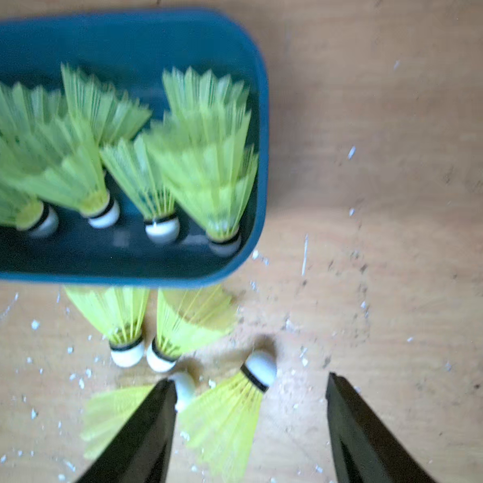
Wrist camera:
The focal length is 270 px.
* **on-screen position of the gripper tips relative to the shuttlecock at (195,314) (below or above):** Below.
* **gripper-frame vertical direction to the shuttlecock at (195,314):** Down.
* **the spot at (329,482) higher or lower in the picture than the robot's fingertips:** Lower.
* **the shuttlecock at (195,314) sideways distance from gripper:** Left 3.5 cm.
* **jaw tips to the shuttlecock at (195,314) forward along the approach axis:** 9.2 cm.
